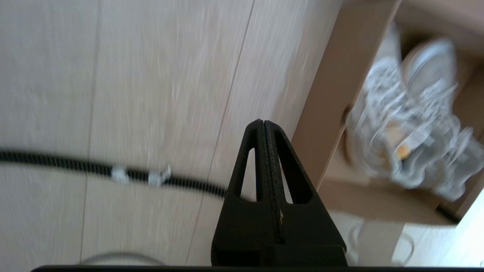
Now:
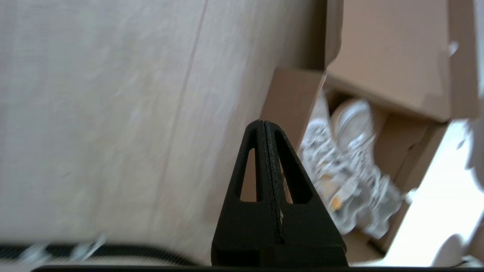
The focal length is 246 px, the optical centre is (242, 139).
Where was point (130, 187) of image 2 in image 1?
[194, 123]
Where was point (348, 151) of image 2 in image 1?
[421, 100]
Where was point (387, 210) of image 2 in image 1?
[466, 170]
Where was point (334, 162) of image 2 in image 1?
[402, 109]
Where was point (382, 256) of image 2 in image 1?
[454, 222]
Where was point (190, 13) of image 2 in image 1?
out of view
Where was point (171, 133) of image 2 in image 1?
[233, 73]
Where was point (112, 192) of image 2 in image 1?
[180, 127]
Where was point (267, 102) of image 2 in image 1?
[330, 44]
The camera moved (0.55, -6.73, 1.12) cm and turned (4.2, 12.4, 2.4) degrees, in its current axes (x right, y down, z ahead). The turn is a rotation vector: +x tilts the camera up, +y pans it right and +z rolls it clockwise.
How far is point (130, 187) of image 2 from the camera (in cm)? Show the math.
In image 1: (194, 123)
Lens distortion: small
Corrected for the turn = (194, 123) rotated by (-4.2, -12.4, -2.4) degrees = (135, 144)
Parallax in y = 144 - 187 = -43 px
Pixels from centre = 144 - 139 = 5 px
Depth = (focal length · move down - pixels from centre · move ahead) / parallax = (246 · (-6.73) - 5 · 1.12) / (-43) = (-1655.58 - 5.6) / (-43) = -1661.18 / (-43) = 38.6 cm
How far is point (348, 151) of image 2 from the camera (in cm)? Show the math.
In image 1: (421, 100)
Lens distortion: small
Corrected for the turn = (421, 100) rotated by (-4.2, -12.4, -2.4) degrees = (347, 116)
Parallax in y = 116 - 151 = -35 px
Pixels from centre = 116 - 139 = -23 px
Depth = (focal length · move down - pixels from centre · move ahead) / parallax = (246 · (-6.73) - (-23) · 1.12) / (-35) = (-1655.58 - (-25.76)) / (-35) = -1629.82 / (-35) = 46.6 cm
